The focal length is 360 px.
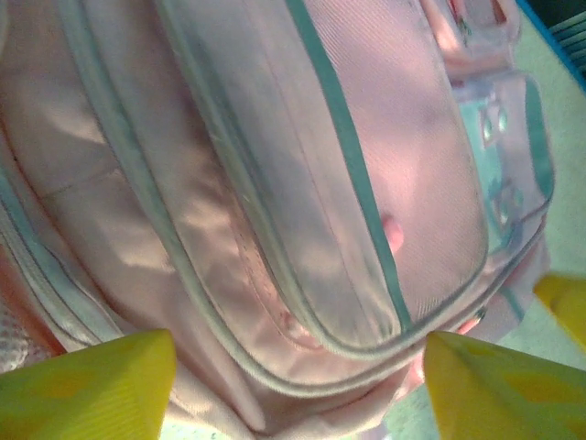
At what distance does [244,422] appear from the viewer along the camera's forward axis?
147 millimetres

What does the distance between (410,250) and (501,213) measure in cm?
10.6

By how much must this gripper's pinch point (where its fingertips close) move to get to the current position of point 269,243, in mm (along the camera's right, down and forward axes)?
(-9, -26, 32)

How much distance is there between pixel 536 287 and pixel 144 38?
0.23 m

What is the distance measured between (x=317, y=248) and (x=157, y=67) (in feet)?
0.28

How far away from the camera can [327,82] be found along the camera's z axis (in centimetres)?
14.8

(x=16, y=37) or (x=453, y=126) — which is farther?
(x=453, y=126)

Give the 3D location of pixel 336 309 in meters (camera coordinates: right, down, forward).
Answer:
(0.017, 0.035, 0.139)

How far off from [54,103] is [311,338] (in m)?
0.13

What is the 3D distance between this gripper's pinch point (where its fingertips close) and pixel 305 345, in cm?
6.3

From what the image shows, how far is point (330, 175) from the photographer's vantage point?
14.3 centimetres

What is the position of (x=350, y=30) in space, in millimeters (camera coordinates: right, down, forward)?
(28, -92, 172)

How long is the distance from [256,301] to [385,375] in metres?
0.11

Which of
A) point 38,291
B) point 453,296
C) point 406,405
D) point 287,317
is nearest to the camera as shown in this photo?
point 38,291

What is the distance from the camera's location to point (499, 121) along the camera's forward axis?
247 millimetres

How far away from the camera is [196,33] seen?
119 millimetres

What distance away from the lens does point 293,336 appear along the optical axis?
0.15 meters

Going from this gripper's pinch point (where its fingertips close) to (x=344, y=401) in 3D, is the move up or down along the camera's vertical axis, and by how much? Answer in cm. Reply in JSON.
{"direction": "down", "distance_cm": 5.8}

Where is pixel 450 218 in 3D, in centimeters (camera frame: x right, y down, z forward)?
(8.6, 0.0, 19.3)

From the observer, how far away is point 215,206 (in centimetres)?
13.1

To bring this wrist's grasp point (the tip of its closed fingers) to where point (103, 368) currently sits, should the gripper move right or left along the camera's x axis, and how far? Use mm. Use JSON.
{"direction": "left", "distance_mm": 39}

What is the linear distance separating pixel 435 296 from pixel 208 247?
0.12 meters

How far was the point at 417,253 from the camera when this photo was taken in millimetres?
177

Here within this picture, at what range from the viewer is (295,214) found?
0.13 metres

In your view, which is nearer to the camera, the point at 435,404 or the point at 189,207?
the point at 435,404

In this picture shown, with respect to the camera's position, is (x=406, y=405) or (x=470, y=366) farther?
(x=406, y=405)

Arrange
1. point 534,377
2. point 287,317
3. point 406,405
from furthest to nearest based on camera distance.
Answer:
point 406,405 → point 287,317 → point 534,377
